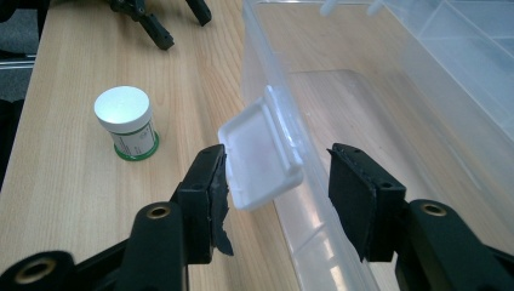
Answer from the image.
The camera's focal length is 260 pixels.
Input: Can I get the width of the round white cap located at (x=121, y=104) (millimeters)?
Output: 40 millimeters
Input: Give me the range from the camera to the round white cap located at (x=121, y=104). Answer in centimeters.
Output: 20.4 centimeters
